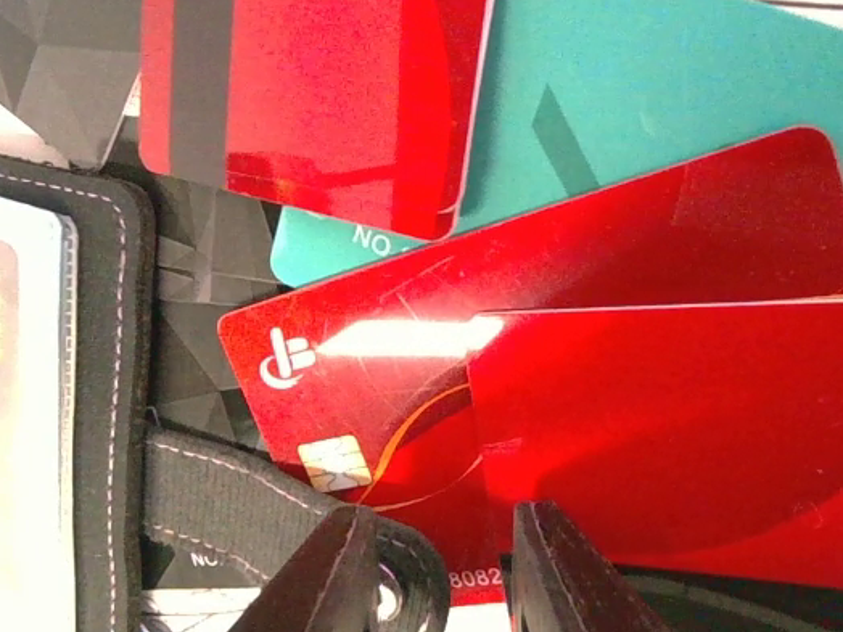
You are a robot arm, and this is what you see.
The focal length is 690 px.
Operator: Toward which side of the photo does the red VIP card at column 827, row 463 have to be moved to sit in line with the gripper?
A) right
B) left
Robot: B
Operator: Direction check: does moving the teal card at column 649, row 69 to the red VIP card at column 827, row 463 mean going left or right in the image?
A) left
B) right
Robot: B
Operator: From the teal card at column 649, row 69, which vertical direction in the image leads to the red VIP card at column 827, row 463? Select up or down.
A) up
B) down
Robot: B
